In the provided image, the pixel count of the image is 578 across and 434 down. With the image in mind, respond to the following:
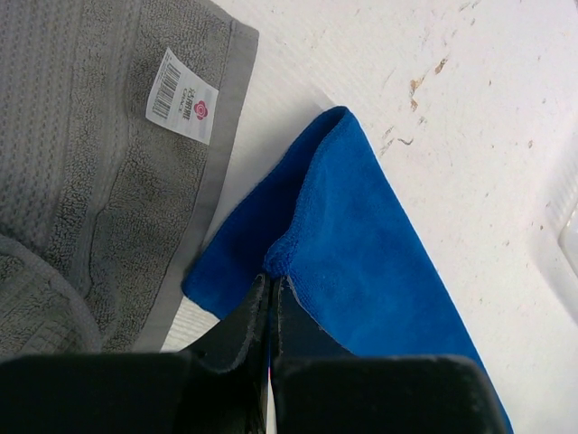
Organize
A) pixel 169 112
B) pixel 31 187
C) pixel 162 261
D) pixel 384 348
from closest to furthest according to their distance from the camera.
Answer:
1. pixel 31 187
2. pixel 169 112
3. pixel 162 261
4. pixel 384 348

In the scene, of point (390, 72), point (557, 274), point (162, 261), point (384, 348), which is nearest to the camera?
point (162, 261)

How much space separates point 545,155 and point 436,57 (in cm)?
20.7

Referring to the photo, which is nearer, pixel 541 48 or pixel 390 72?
pixel 390 72

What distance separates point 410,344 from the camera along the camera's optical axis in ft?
0.99

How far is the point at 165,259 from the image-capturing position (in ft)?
0.60

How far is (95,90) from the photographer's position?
14.4 cm

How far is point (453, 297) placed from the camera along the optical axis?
33.9 cm

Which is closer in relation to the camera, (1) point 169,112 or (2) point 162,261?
(1) point 169,112

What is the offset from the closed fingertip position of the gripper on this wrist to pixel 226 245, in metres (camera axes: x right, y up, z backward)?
(-0.031, 0.010, -0.051)

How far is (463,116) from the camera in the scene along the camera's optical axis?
297mm

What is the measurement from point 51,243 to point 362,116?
19.4cm

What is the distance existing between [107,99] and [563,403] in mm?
726

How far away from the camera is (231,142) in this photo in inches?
7.72

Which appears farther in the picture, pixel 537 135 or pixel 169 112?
pixel 537 135

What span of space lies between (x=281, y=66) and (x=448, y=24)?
0.503 ft

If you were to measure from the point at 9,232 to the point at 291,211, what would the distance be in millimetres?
134

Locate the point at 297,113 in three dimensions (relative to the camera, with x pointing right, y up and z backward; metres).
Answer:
(0.002, 0.065, -0.216)

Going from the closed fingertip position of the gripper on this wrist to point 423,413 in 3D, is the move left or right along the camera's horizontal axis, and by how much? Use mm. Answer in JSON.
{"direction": "right", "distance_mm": 19}

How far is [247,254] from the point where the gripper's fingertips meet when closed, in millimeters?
62

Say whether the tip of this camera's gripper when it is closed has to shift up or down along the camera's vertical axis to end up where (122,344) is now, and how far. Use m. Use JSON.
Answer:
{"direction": "down", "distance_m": 0.039}

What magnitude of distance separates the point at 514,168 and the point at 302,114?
256 mm

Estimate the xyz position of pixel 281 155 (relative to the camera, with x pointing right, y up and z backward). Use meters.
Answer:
(-0.008, 0.040, -0.215)

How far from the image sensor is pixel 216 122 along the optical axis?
7.32 inches

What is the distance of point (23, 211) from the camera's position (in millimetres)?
128

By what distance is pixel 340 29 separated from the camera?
220 millimetres

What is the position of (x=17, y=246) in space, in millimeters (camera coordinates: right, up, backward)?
(-100, -10, -126)
